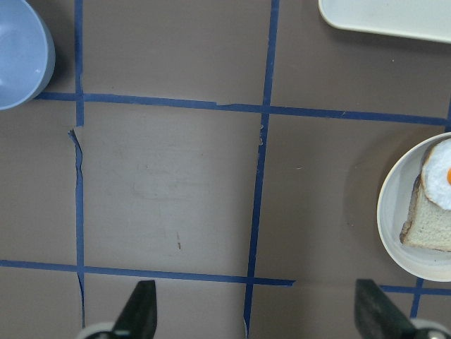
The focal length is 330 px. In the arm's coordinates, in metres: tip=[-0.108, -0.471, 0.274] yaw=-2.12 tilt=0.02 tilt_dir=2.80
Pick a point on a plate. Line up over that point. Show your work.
Plate: pixel (428, 264)
Where the gripper would land: (237, 186)
Gap right in the image ≈ 0.259 m
Gap up in the image ≈ -0.113 m
Image right, in the arm's axes = (cos(yaw), sin(yaw)) = (cos(-2.12), sin(-2.12)) = (-0.522, -0.853)
Image up, in the arm's axes = (-sin(yaw), cos(yaw)) = (0.853, -0.522)
Move = gap right × image right + gap up × image up = 0.259 × (-0.522, -0.853) + (-0.113) × (0.853, -0.522) = (-0.232, -0.162) m
Goal = tip + move = (-0.108, -0.471) + (-0.232, -0.162) = (-0.340, -0.633) m
Length of the move = √((-0.232)² + (-0.162)²) = 0.283 m
Lined up before moving (within 0.02 m)? 0.283 ≥ 0.02, so no
